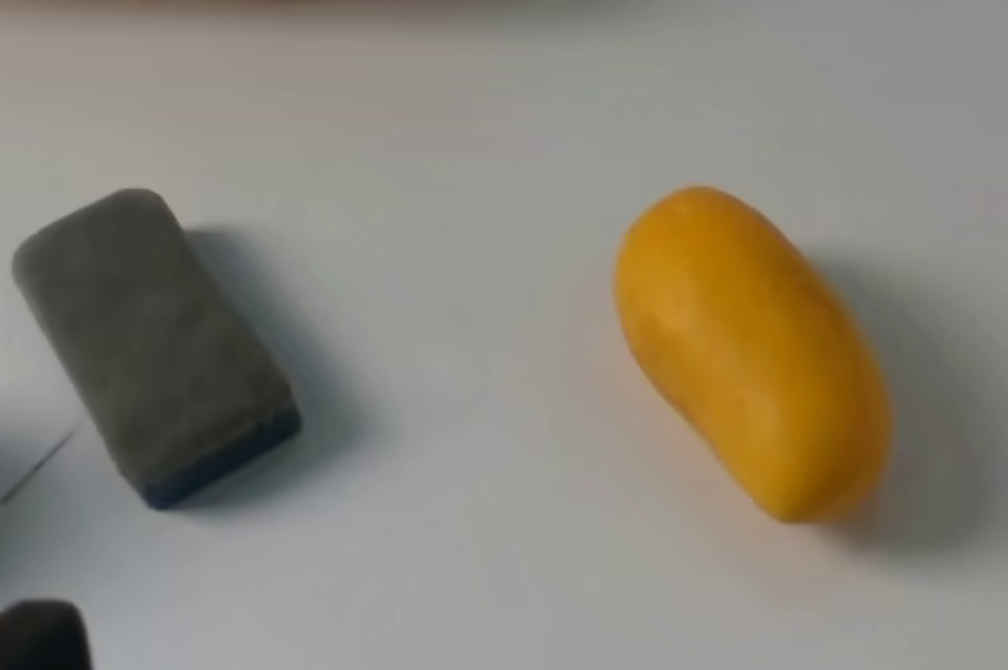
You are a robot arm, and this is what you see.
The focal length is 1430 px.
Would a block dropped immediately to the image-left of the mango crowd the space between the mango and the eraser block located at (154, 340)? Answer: yes
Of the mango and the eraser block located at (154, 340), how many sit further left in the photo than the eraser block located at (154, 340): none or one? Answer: none
